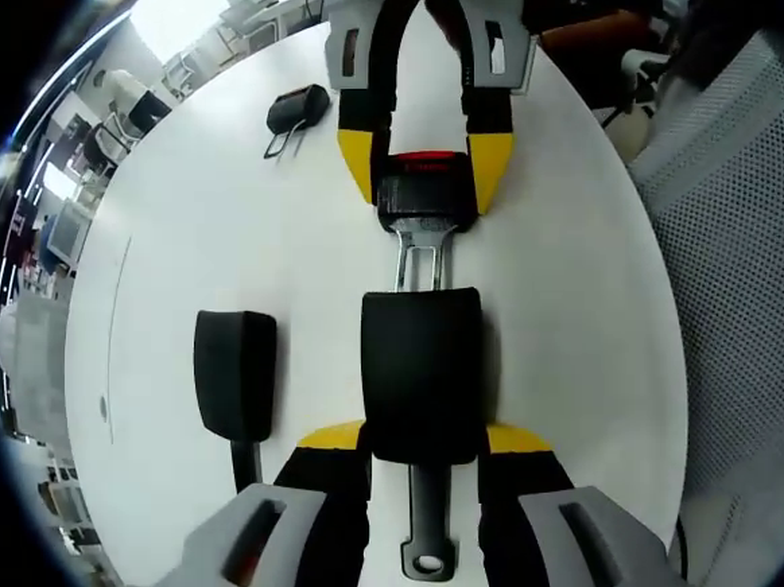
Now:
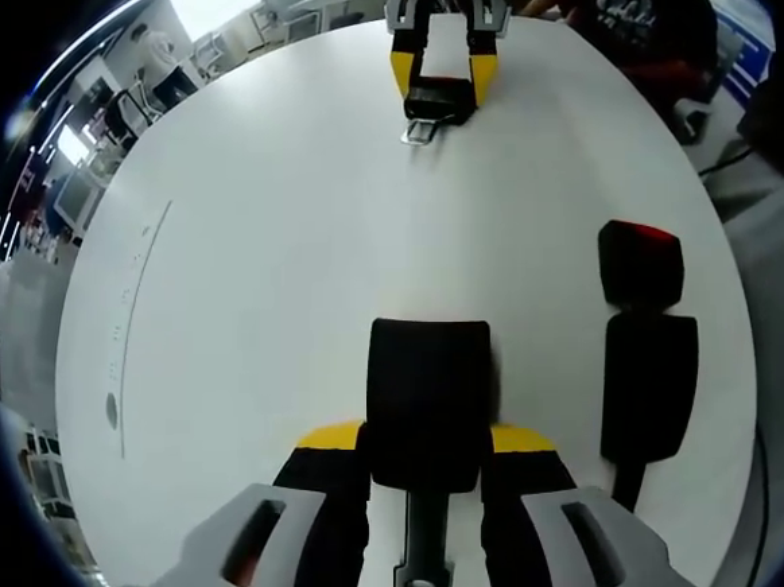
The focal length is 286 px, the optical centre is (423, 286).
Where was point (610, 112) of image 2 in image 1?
hidden
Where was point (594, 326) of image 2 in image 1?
hidden
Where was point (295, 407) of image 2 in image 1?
[187, 374]
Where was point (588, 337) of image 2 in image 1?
hidden
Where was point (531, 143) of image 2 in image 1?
hidden
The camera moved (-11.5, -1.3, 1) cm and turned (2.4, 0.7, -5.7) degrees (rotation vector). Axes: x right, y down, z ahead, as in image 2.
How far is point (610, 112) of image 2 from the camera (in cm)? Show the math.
In image 1: hidden, so can't triangulate
Depth by eye: about 20.0 cm
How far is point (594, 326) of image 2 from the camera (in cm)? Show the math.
In image 1: hidden, so can't triangulate
Depth by eye: about 13.7 cm
